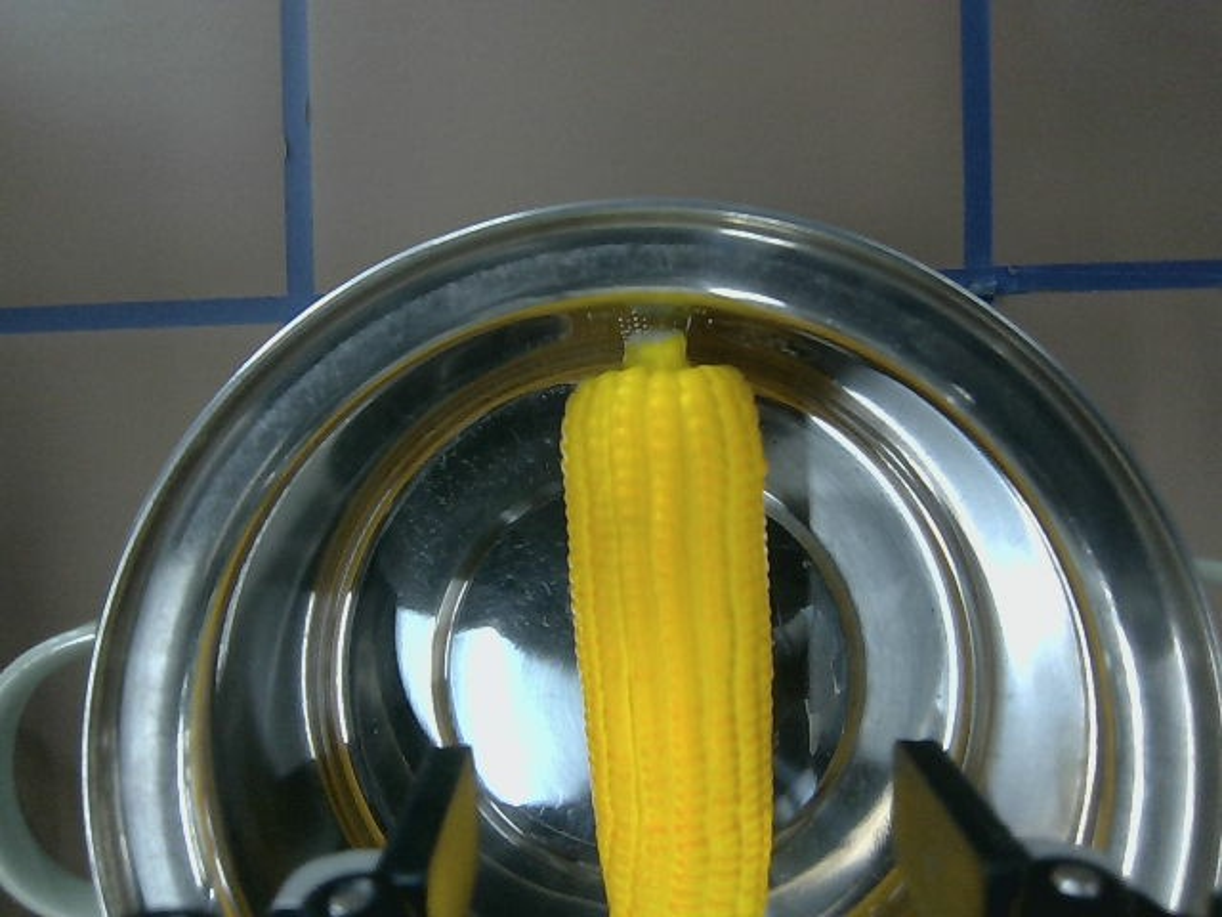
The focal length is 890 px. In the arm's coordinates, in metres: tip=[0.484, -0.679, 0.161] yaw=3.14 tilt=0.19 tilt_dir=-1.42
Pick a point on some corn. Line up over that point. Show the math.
Corn: pixel (659, 444)
Going straight down, the gripper lands at: (672, 709)
Error right in the image ≈ -0.001 m
Error up in the image ≈ 0.067 m
Image right, in the arm's axes = (cos(yaw), sin(yaw)) = (cos(3.14), sin(3.14)) = (-1.000, 0.002)
Image up, in the arm's axes = (-sin(yaw), cos(yaw)) = (-0.002, -1.000)
Move = error right × image right + error up × image up = -0.001 × (-1.000, 0.002) + 0.067 × (-0.002, -1.000) = (0.001, -0.067) m
Goal = tip + move = (0.484, -0.679) + (0.001, -0.067) = (0.485, -0.746) m
Length of the move = √(0.001² + (-0.067)²) = 0.067 m
Lined up before the move (within 0.02 m)? 0.067 ≥ 0.02, so no
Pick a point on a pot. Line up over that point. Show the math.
Pot: pixel (337, 602)
Going straight down, the gripper lands at: (672, 709)
Error right in the image ≈ -0.097 m
Error up in the image ≈ 0.027 m
Image right, in the arm's axes = (cos(yaw), sin(yaw)) = (cos(3.14), sin(3.14)) = (-1.000, 0.002)
Image up, in the arm's axes = (-sin(yaw), cos(yaw)) = (-0.002, -1.000)
Move = error right × image right + error up × image up = -0.097 × (-1.000, 0.002) + 0.027 × (-0.002, -1.000) = (0.097, -0.027) m
Goal = tip + move = (0.484, -0.679) + (0.097, -0.027) = (0.581, -0.706) m
Length of the move = √(0.097² + (-0.027)²) = 0.101 m
Lined up before the move (within 0.02 m)? 0.101 ≥ 0.02, so no
